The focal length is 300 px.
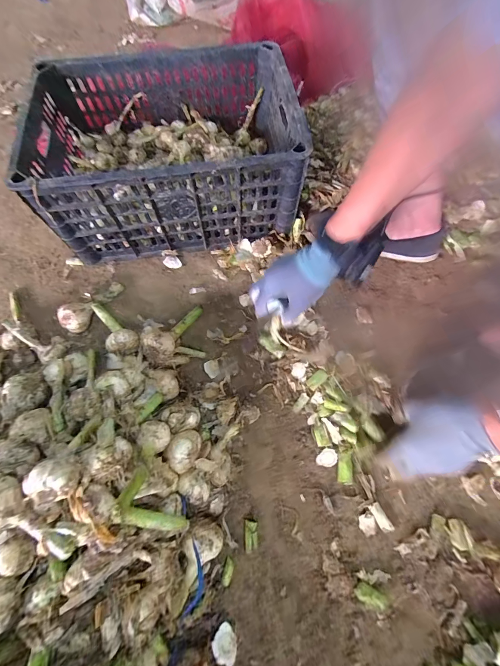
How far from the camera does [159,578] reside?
1.330 ft

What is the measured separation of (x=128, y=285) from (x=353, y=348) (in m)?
0.445

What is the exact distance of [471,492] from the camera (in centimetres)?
47.8

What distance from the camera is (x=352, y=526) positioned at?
18.57 inches

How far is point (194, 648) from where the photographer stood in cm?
42.4

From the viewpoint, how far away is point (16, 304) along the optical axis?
0.562 m

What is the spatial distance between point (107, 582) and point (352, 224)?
495 mm

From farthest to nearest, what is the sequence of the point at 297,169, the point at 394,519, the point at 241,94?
the point at 241,94 > the point at 394,519 > the point at 297,169

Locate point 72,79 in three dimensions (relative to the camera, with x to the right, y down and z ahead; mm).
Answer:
(-323, -466, 474)

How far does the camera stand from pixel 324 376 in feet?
1.665

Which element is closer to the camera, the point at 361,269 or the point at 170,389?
the point at 361,269

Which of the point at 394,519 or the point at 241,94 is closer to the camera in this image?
the point at 394,519

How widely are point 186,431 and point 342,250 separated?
0.330 meters

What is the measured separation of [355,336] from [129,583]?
458 mm

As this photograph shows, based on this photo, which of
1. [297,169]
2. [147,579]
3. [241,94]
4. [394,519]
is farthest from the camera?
[241,94]

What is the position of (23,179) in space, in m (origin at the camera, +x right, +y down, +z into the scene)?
(-0.314, -0.217, 0.379)

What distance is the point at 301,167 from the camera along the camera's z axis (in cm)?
43.0

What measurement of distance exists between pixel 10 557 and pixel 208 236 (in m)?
0.517

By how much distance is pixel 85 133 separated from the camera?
21.98 inches

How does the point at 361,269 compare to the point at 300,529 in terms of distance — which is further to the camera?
the point at 300,529

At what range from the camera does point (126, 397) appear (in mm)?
459

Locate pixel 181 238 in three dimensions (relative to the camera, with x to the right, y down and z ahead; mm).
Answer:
(-136, -195, 572)

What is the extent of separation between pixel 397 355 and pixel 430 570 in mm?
289
